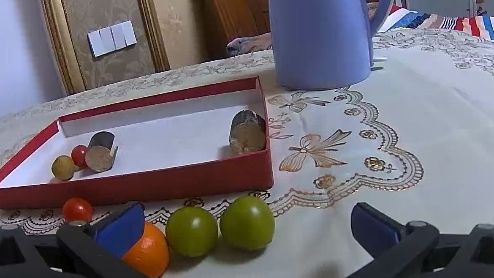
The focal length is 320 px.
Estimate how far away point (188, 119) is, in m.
0.40
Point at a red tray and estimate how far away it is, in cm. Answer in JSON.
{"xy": [170, 137], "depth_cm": 36.6}
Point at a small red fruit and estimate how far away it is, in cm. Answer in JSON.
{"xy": [77, 208], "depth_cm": 23.4}
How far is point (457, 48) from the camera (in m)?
0.51
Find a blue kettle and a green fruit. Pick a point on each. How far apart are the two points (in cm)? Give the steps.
Blue kettle: pixel (323, 30), depth: about 40.4 cm
Green fruit: pixel (248, 221), depth: about 18.3 cm
Gap across the image: about 21.3 cm
Depth gap = 40.4 - 18.3 = 22.1 cm
Total distance = sqrt(gap across the image^2 + depth gap^2) = sqrt(21.3^2 + 22.1^2) = 30.7 cm
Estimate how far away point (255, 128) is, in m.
0.29
